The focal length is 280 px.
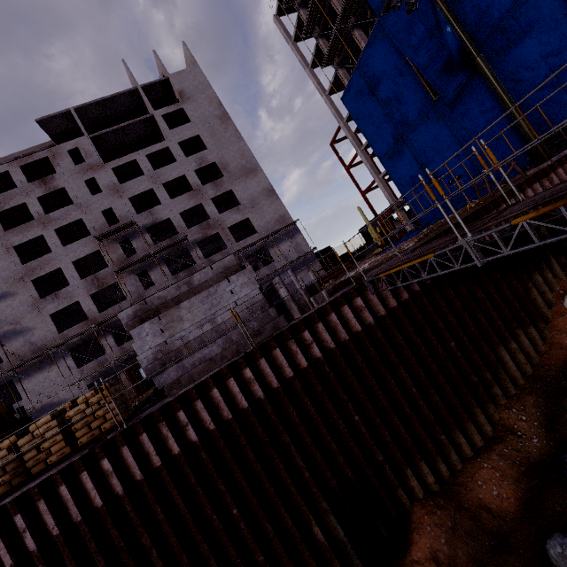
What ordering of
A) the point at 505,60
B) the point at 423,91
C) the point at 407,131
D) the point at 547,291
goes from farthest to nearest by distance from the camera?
the point at 407,131
the point at 423,91
the point at 505,60
the point at 547,291

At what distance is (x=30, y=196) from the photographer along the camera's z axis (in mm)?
29969

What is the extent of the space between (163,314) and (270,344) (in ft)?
10.9

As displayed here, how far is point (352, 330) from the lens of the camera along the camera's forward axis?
880 centimetres

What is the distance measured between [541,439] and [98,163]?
40920 mm

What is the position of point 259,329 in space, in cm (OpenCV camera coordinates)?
(-76, 142, 885)

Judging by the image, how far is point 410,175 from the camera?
26906 millimetres

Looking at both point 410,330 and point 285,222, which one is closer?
point 410,330

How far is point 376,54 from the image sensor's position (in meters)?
23.7

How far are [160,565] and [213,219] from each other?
30324 mm

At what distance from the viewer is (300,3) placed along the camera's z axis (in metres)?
30.7

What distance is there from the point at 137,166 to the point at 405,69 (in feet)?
98.9

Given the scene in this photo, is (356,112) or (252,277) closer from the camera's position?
(252,277)

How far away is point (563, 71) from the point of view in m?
15.1

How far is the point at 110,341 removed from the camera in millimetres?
28859

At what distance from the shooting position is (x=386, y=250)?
86.1ft

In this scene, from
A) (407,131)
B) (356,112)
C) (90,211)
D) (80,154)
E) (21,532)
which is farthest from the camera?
(80,154)

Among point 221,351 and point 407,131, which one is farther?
point 407,131

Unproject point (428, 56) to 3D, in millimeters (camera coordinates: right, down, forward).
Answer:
(10291, -16144, 20141)

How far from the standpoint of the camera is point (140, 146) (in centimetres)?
3753

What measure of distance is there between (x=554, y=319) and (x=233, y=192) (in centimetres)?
3313

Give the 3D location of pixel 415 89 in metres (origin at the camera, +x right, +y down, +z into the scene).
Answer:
(10.40, -15.37, 22.41)

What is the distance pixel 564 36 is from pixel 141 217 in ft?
115
